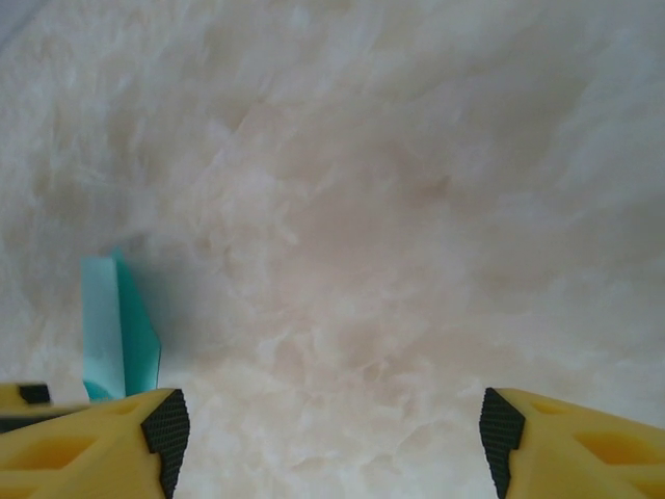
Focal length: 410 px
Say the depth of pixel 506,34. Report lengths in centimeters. 18 centimeters
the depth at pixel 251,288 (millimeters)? 239 millimeters
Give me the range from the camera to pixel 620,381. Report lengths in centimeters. 14 centimeters
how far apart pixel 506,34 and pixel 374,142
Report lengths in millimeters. 74 millimeters
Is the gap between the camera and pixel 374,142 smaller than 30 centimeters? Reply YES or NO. YES
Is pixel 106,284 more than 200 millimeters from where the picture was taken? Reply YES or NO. YES
